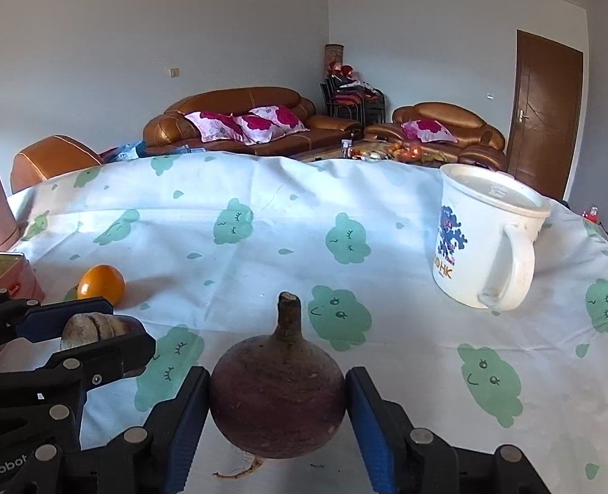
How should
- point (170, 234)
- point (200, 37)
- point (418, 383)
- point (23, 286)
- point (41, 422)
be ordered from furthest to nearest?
point (200, 37) > point (170, 234) > point (23, 286) > point (418, 383) > point (41, 422)

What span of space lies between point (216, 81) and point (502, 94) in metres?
3.251

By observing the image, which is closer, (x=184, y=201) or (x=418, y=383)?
(x=418, y=383)

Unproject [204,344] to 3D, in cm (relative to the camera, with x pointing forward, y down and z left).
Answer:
(19.1, 6.2, 6.4)

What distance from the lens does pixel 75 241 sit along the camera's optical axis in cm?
32.0

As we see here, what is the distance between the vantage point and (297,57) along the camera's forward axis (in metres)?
3.625

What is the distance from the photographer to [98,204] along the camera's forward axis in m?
0.360

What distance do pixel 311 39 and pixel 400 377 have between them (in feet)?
15.091

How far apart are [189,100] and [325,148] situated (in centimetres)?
132.7

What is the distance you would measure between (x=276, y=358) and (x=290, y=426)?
0.023 metres

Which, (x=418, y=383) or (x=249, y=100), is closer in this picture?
(x=418, y=383)

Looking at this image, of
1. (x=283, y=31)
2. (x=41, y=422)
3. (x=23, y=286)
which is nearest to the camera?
(x=41, y=422)

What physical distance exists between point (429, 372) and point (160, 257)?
0.824ft

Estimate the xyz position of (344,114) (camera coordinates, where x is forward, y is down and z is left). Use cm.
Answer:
(379.9, -170.8, -53.3)

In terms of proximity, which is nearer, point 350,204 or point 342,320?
point 342,320

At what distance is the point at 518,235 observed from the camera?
18.0cm

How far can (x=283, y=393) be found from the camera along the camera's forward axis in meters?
0.091

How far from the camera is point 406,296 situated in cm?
24.3

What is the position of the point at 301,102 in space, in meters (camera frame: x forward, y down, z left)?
(3.495, -1.724, -0.005)

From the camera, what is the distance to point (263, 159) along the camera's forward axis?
1.217 ft

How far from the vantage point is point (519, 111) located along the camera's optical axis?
2.943 meters

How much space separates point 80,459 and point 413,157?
2073 millimetres

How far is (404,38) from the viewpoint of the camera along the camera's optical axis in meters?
3.364
